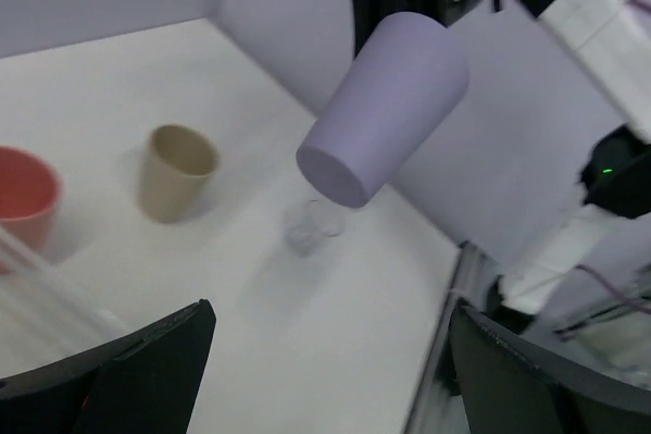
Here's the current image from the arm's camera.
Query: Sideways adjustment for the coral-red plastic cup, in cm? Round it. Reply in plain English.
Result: Probably 29 cm left.
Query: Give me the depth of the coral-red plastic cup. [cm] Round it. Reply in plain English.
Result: Somewhere near 38 cm.
